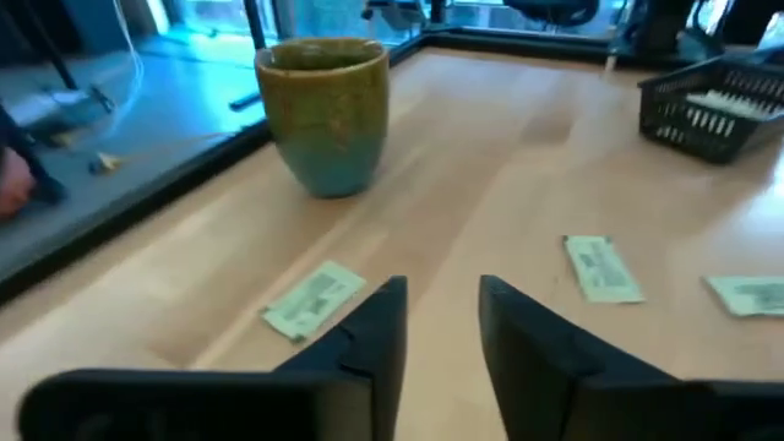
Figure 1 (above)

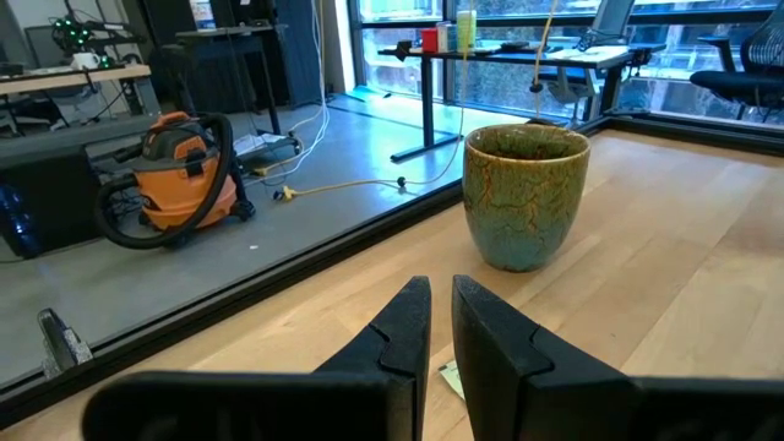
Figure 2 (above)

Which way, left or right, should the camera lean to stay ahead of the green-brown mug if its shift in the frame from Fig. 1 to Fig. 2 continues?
right

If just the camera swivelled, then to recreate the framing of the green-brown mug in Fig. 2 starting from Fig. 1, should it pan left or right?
left

